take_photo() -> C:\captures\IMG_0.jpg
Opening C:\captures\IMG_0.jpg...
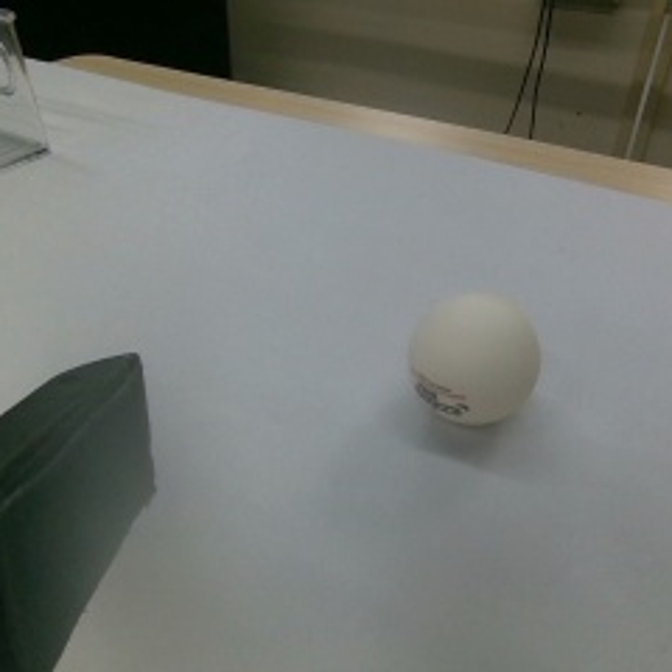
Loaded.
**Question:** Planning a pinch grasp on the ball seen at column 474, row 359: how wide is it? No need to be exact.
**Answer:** 38 mm

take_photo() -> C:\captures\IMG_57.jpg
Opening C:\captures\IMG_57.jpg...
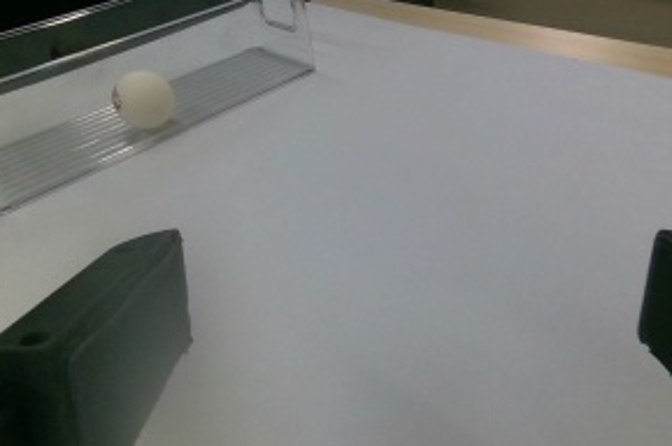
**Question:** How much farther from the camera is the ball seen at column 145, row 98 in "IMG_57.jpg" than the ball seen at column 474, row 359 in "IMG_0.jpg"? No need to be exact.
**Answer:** 155 mm

